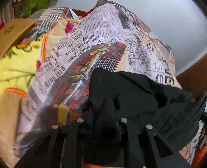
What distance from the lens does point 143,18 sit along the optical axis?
0.82m

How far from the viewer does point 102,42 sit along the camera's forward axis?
24.3cm

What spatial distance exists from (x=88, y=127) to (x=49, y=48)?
21.2 cm

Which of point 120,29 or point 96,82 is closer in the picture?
point 96,82

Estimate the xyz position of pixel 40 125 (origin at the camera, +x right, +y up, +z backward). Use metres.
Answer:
(-0.121, -0.081, -0.112)

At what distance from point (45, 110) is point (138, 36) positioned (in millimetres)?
420

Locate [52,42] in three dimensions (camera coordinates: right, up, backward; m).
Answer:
(-0.142, 0.115, -0.180)

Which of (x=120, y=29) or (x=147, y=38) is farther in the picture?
(x=147, y=38)

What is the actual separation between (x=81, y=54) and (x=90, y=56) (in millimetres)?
25

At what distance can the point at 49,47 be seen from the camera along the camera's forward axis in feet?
0.56

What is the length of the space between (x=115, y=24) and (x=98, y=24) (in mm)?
65

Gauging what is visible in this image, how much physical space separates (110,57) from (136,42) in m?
0.14

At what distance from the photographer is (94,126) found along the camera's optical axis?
2.95 inches

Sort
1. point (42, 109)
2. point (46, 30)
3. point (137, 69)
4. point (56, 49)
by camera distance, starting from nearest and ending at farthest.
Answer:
point (42, 109) → point (56, 49) → point (137, 69) → point (46, 30)

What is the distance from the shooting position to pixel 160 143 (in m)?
0.04

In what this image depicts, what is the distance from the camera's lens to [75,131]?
0.201ft

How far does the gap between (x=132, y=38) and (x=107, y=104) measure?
0.29 m

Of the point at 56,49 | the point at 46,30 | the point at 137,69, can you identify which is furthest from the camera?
the point at 46,30

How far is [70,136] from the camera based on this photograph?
2.14 inches

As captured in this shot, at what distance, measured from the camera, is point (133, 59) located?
0.26 m

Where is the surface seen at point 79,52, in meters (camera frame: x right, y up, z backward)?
(-0.064, 0.086, -0.209)

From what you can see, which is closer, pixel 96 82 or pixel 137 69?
pixel 96 82

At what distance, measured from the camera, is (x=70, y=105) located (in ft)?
0.51
